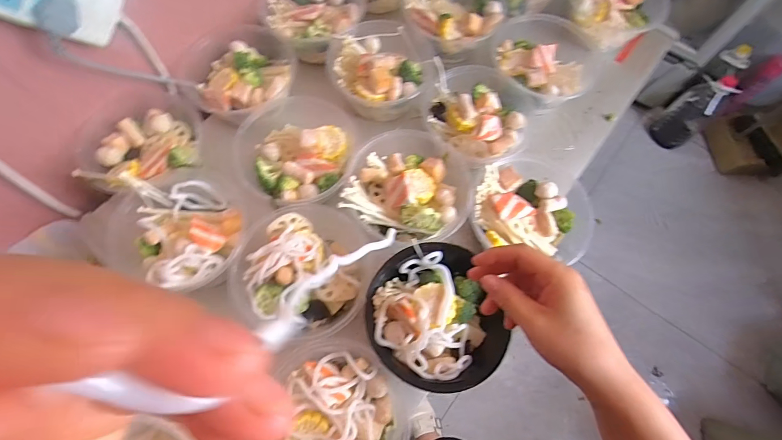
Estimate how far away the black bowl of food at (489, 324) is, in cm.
45.9
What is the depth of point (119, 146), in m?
0.495
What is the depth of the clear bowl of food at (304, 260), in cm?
48.1
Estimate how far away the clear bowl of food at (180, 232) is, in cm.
48.7
